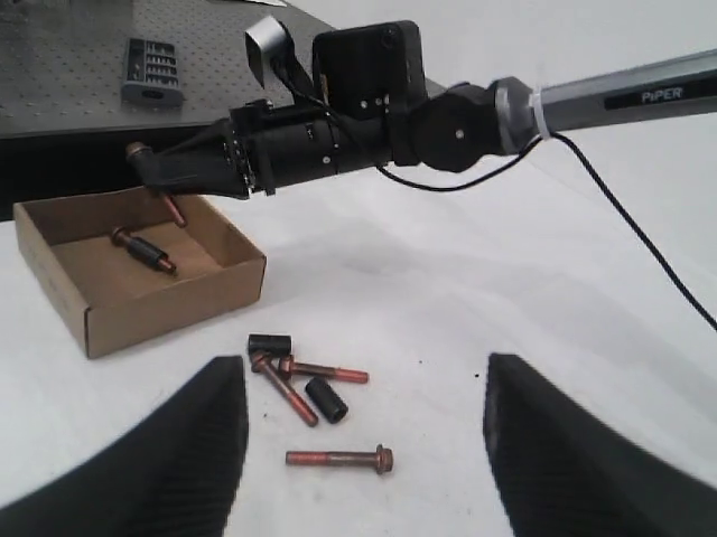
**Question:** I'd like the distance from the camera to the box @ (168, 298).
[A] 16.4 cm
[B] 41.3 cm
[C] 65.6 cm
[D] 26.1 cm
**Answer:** [B]

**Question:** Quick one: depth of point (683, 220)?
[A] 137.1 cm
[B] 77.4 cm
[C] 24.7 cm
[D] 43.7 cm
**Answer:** [B]

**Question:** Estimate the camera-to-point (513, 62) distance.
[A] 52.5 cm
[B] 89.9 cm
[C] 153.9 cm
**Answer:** [B]

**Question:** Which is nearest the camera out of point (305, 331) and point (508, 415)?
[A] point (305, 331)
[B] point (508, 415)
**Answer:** [B]

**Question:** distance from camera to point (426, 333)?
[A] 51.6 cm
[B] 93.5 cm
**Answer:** [A]

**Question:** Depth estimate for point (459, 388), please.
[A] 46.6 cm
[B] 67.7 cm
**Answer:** [A]

